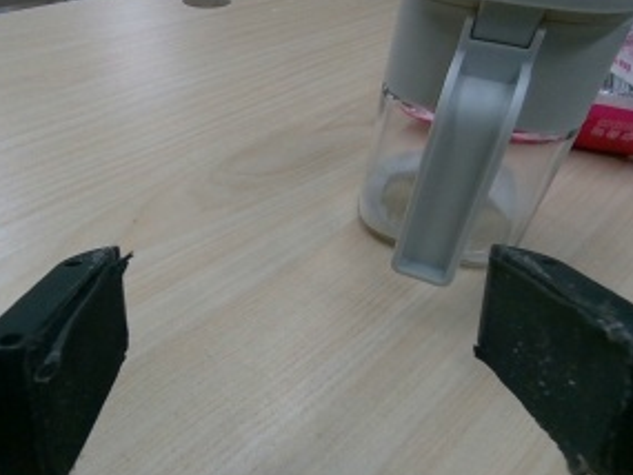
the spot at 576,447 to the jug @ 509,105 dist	10.0 cm
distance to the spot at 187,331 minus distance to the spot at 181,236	-3.8 cm
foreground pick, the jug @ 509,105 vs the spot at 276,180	the jug @ 509,105
